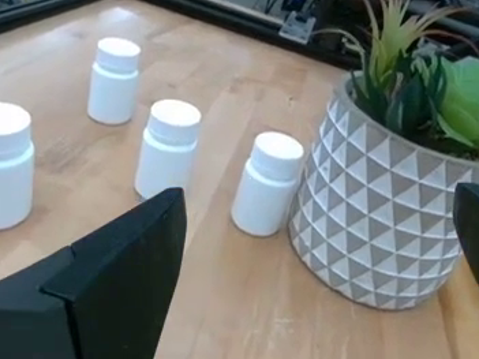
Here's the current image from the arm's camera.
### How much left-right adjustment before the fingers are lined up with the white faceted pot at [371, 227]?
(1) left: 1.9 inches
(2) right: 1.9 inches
2

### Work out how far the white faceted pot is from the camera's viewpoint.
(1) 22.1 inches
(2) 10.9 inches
2

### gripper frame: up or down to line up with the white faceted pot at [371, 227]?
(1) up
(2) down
2

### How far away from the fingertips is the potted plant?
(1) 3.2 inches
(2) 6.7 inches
2

